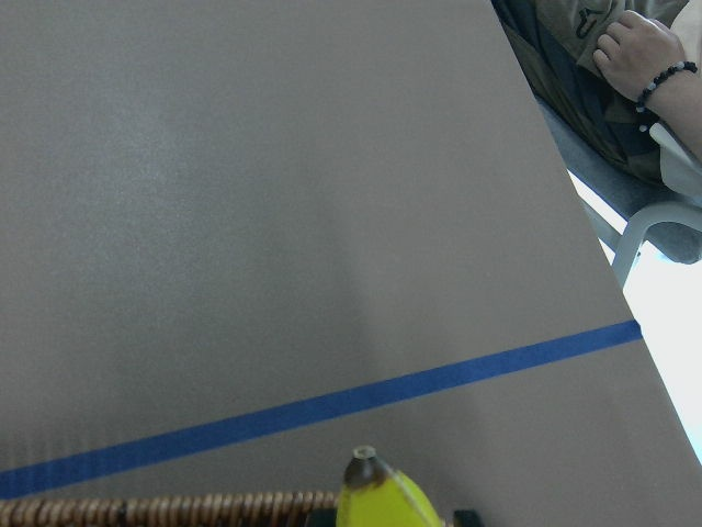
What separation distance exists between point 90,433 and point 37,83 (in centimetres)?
17.1

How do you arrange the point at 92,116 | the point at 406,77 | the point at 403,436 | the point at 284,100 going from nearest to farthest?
the point at 403,436
the point at 92,116
the point at 284,100
the point at 406,77

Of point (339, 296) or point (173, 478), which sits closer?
point (173, 478)

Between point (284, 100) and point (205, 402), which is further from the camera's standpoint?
point (284, 100)

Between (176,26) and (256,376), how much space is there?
196 millimetres

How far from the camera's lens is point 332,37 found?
0.295 meters

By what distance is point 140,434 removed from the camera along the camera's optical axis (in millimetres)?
198

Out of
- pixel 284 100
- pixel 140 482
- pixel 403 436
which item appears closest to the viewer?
pixel 140 482

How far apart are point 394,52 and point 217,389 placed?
8.45 inches

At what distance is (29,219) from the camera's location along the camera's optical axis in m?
0.222

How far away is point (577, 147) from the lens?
0.836 m

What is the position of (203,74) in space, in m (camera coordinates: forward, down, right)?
(0.269, -0.100, -0.079)

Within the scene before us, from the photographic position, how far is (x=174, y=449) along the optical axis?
19.8 cm

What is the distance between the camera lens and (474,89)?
30.1cm

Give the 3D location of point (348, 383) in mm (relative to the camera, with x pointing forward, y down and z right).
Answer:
(221, 53, -1)

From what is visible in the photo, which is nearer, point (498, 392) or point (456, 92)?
point (498, 392)

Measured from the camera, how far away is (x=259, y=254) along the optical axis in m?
0.236

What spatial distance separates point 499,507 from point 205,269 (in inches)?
6.43

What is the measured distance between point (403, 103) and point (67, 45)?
0.588 ft

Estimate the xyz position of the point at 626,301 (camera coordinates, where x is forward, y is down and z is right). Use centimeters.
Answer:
(26.5, 2.1, 14.4)

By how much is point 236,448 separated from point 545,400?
140 millimetres

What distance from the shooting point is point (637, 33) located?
69.9 cm

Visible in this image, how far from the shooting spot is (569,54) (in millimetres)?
767
